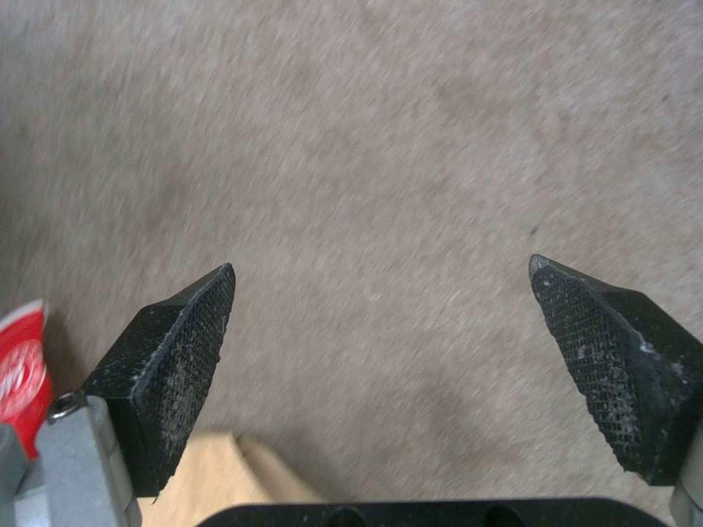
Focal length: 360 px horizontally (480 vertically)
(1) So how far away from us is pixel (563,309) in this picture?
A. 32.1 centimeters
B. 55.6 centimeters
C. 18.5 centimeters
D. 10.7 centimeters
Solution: D
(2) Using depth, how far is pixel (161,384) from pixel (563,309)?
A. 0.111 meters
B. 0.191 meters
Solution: A
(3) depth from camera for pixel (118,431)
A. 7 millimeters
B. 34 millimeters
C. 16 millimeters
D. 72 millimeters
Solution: D
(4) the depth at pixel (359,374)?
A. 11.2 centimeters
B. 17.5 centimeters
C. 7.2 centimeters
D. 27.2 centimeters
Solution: D
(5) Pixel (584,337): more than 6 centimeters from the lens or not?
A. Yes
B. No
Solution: A
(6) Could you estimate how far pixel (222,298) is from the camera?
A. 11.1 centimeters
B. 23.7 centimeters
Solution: A
